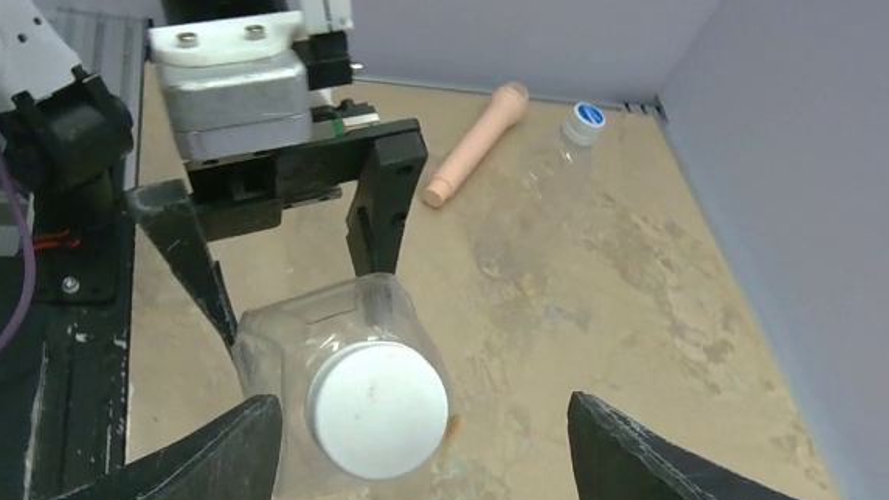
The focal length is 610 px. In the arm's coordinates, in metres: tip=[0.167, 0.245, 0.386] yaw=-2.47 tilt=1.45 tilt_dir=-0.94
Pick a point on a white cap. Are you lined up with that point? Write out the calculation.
White cap: at (374, 407)
Spot straight below the gripper: (397, 448)
Gap right in the image ~ -0.008 m
Gap up in the image ~ 0.009 m
Image right, in the arm's axes = (cos(yaw), sin(yaw)) = (cos(-2.47), sin(-2.47)) = (-0.783, -0.622)
Image up, in the arm's axes = (-sin(yaw), cos(yaw)) = (0.622, -0.783)
Move = gap right * image right + gap up * image up = -0.008 * (-0.783, -0.622) + 0.009 * (0.622, -0.783) = (0.012, -0.002) m
Goal = tip + move = (0.167, 0.245) + (0.012, -0.002) = (0.179, 0.243) m
Distance to move = sqrt(0.012**2 + (-0.002)**2) = 0.012 m
Lined up (within 0.02 m)? 0.012 < 0.02, so yes
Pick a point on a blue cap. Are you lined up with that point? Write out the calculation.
Blue cap: at (587, 118)
Spot straight below the gripper: (397, 448)
Gap right in the image ~ 0.182 m
Gap up in the image ~ 0.360 m
Image right, in the arm's axes = (cos(yaw), sin(yaw)) = (cos(-2.47), sin(-2.47)) = (-0.783, -0.622)
Image up, in the arm's axes = (-sin(yaw), cos(yaw)) = (0.622, -0.783)
Move = gap right * image right + gap up * image up = 0.182 * (-0.783, -0.622) + 0.360 * (0.622, -0.783) = (0.081, -0.395) m
Goal = tip + move = (0.167, 0.245) + (0.081, -0.395) = (0.248, -0.150) m
Distance to move = sqrt(0.081**2 + (-0.395)**2) = 0.403 m
Lined up (within 0.02 m)? 0.403 >= 0.02, so no
